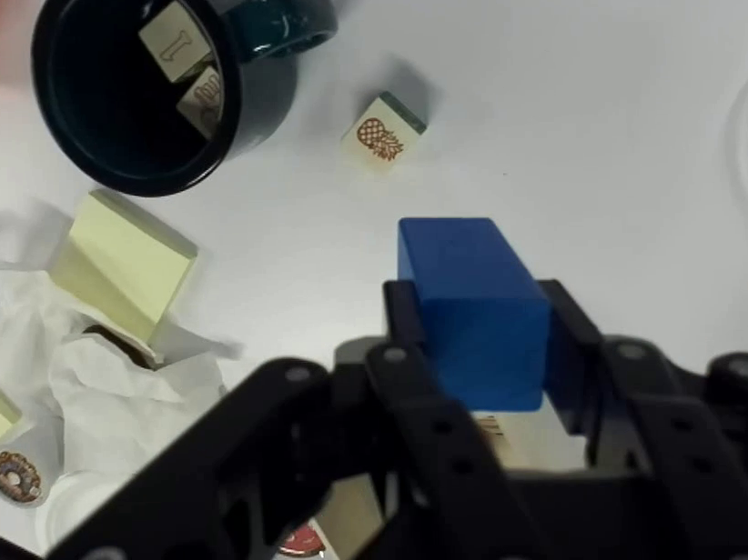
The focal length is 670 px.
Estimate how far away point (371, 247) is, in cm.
40.0
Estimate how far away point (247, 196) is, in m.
0.41
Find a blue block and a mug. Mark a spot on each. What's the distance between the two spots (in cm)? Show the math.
Blue block: pixel (478, 310), depth ≈ 14.8 cm
Mug: pixel (267, 91), depth ≈ 33.8 cm
Offset across the image ≈ 11.5 cm
Depth offset = 33.8 − 14.8 = 19.0 cm
Total distance = √(offset across the image² + depth offset²) = √(11.5² + 19.0²) = 22.2 cm
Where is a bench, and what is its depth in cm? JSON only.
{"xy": [287, 269], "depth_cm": 41.7}
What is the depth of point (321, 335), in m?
0.43
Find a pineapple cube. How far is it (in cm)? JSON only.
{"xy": [382, 135], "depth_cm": 34.8}
